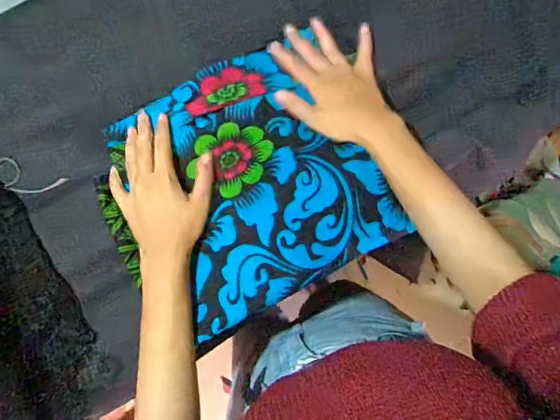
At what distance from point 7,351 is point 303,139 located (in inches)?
14.92

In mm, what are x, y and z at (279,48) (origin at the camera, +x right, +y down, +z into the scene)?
(0, -186, 491)

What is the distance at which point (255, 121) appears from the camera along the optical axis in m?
0.478

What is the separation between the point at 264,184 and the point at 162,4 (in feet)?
0.923

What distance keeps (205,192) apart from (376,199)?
0.612 feet

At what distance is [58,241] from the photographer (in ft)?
1.633

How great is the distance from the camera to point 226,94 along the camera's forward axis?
1.571ft

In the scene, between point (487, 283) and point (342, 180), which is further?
point (342, 180)

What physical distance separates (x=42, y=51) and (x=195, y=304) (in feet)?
1.150

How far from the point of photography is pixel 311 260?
438 millimetres

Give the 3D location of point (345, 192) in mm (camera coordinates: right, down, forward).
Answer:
(71, -19, 458)

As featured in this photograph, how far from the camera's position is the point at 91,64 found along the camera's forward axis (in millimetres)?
533

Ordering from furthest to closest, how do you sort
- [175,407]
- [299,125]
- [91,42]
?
[91,42], [299,125], [175,407]

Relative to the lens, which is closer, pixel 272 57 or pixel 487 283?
pixel 487 283

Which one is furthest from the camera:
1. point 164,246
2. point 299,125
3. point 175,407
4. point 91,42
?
point 91,42

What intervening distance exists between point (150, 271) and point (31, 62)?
0.960 feet

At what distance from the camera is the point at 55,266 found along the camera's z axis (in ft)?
1.588

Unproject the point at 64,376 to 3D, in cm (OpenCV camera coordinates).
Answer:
(-23.2, 17.9, 45.7)

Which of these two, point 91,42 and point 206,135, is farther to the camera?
point 91,42

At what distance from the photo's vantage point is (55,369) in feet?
1.486

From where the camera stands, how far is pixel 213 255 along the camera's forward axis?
1.480 ft

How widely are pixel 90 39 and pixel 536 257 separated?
2.432 feet

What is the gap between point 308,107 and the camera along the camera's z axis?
47.1cm
